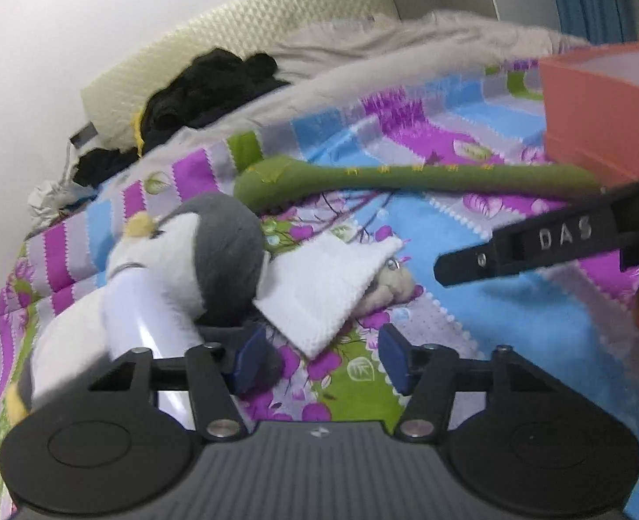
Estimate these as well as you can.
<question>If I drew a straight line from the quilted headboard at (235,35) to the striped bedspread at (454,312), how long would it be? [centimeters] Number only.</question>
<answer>176.4</answer>
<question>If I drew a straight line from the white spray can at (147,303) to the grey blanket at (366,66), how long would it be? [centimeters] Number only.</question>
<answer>53.7</answer>
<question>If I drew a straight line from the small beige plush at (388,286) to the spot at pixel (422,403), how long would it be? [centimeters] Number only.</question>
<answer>16.9</answer>
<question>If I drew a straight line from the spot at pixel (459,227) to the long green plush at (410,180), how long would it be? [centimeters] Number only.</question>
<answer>8.1</answer>
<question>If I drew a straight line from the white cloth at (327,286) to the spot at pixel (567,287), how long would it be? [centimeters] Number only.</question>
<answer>18.7</answer>
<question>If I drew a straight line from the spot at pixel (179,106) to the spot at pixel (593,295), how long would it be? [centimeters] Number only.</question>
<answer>92.5</answer>
